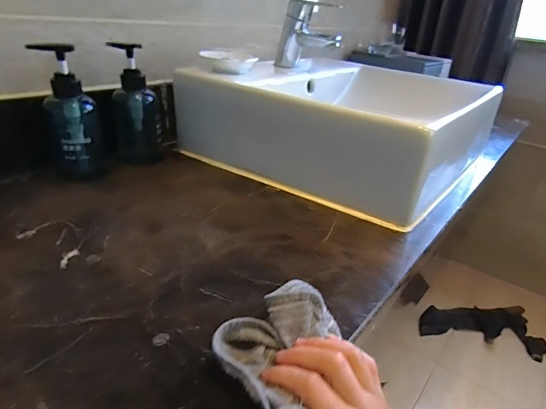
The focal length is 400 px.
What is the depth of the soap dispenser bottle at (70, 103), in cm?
52.1
